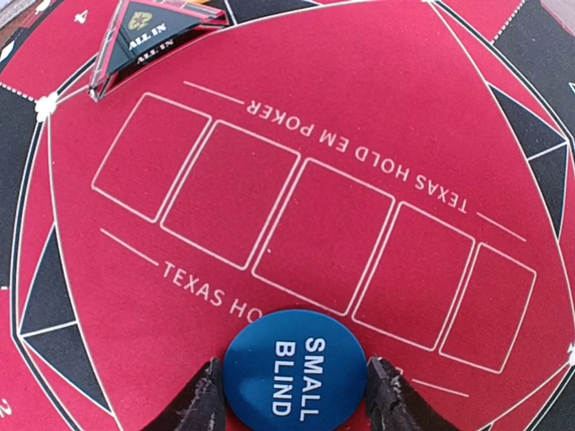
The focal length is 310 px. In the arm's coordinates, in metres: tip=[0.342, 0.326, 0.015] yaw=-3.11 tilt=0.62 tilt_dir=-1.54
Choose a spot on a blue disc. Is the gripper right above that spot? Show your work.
Blue disc: at (296, 373)
Where the gripper would land: (296, 376)
Gap right in the image ≈ 0.000 m
Gap up in the image ≈ 0.002 m
Image right, in the arm's axes = (cos(yaw), sin(yaw)) = (cos(-3.11), sin(-3.11)) = (-1.000, -0.032)
Image up, in the arm's axes = (-sin(yaw), cos(yaw)) = (0.032, -1.000)
Move = gap right × image right + gap up × image up = 0.000 × (-1.000, -0.032) + 0.002 × (0.032, -1.000) = (0.000, -0.002) m
Target = tip + move = (0.342, 0.326) + (0.000, -0.002) = (0.342, 0.324) m
Distance to move = √(0.000² + (-0.002)²) = 0.002 m
Lined up (within 0.02 m)? 0.002 < 0.02, so yes
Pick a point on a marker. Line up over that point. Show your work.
Marker: at (148, 37)
Where the gripper would land: (296, 376)
Gap right in the image ≈ -0.064 m
Gap up in the image ≈ 0.136 m
Image right, in the arm's axes = (cos(yaw), sin(yaw)) = (cos(-3.11), sin(-3.11)) = (-1.000, -0.032)
Image up, in the arm's axes = (-sin(yaw), cos(yaw)) = (0.032, -1.000)
Move = gap right × image right + gap up × image up = -0.064 × (-1.000, -0.032) + 0.136 × (0.032, -1.000) = (0.068, -0.134) m
Target = tip + move = (0.342, 0.326) + (0.068, -0.134) = (0.410, 0.192) m
Distance to move = √(0.068² + (-0.134)²) = 0.150 m
Lined up already (within 0.02 m)? 0.150 ≥ 0.02, so no
